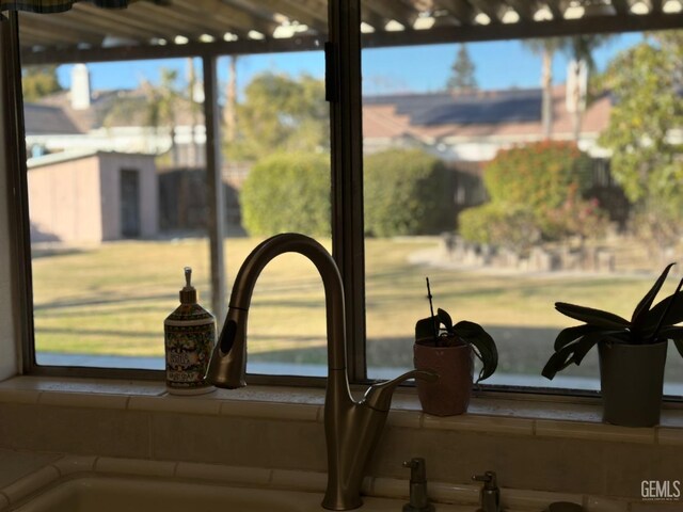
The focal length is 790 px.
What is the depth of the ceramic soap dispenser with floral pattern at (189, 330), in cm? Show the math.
Edges: (189, 267), (189, 394)
Physical size ≈ 21.4 cm
Apparent size = 394 − 267 = 127 px
Depth = focal length × physical size ÷ apparent size = 790 × 21.4 ÷ 127 = 133.1 cm
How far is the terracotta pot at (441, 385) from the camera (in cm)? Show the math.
Edges: (443, 345), (443, 416)
Physical size ≈ 10.6 cm
Apparent size = 416 − 345 = 71 px
Depth = focal length × physical size ÷ apparent size = 790 × 10.6 ÷ 71 = 117.9 cm
